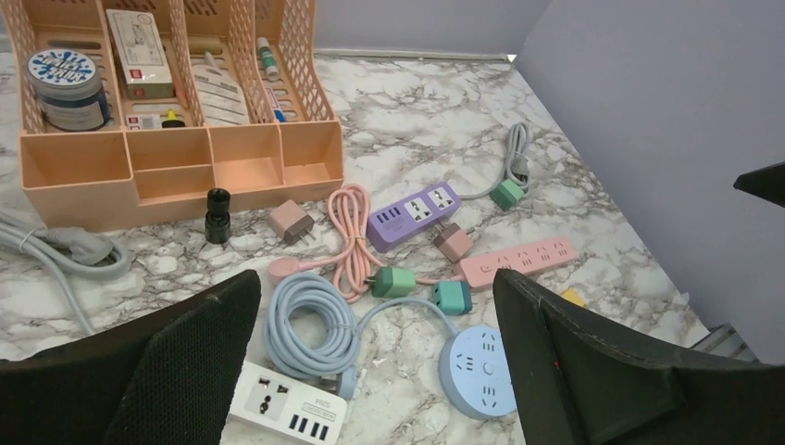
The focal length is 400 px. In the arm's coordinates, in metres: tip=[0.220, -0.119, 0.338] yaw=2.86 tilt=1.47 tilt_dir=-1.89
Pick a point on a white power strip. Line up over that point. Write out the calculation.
White power strip: pixel (279, 403)
Going straight down, the gripper lands at: (273, 409)
Gap right in the picture: about 0.004 m
Gap up in the picture: about 0.006 m
Picture right, in the arm's axes = (cos(yaw), sin(yaw)) = (cos(2.86), sin(2.86)) = (-0.961, 0.278)
Picture up, in the arm's axes = (-sin(yaw), cos(yaw)) = (-0.278, -0.961)
Move = gap right * picture right + gap up * picture up = 0.004 * (-0.961, 0.278) + 0.006 * (-0.278, -0.961) = (-0.006, -0.005) m
Target = tip + move = (0.220, -0.119) + (-0.006, -0.005) = (0.214, -0.124) m
Length of the move = sqrt((-0.006)^2 + (-0.005)^2) = 0.008 m
Already lined up (within 0.02 m)? 0.008 < 0.02, so yes
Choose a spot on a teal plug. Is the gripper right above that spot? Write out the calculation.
Teal plug: pixel (451, 296)
Going straight down, the gripper lands at: (273, 409)
Gap right in the picture: about 0.206 m
Gap up in the picture: about 0.150 m
Picture right, in the arm's axes = (cos(yaw), sin(yaw)) = (cos(2.86), sin(2.86)) = (-0.961, 0.278)
Picture up, in the arm's axes = (-sin(yaw), cos(yaw)) = (-0.278, -0.961)
Move = gap right * picture right + gap up * picture up = 0.206 * (-0.961, 0.278) + 0.150 * (-0.278, -0.961) = (-0.240, -0.087) m
Target = tip + move = (0.220, -0.119) + (-0.240, -0.087) = (-0.020, -0.206) m
Length of the move = sqrt((-0.240)^2 + (-0.087)^2) = 0.255 m
Lined up (within 0.02 m)? 0.255 >= 0.02, so no
